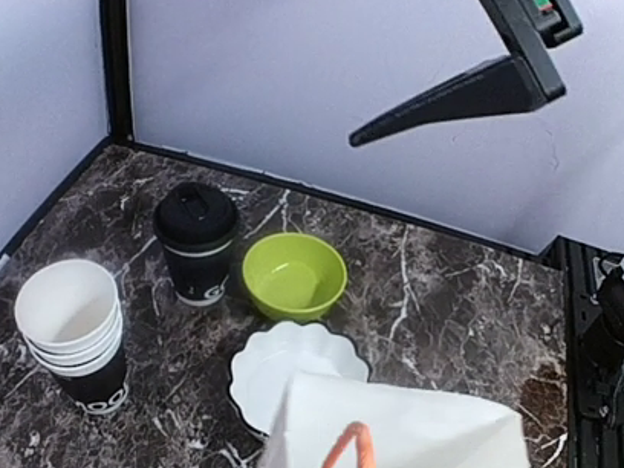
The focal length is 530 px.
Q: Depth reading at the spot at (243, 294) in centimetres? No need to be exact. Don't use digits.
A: sixty centimetres
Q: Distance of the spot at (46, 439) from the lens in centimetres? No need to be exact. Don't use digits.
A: forty-four centimetres
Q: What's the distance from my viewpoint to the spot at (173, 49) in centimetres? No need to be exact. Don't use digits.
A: seventy-four centimetres
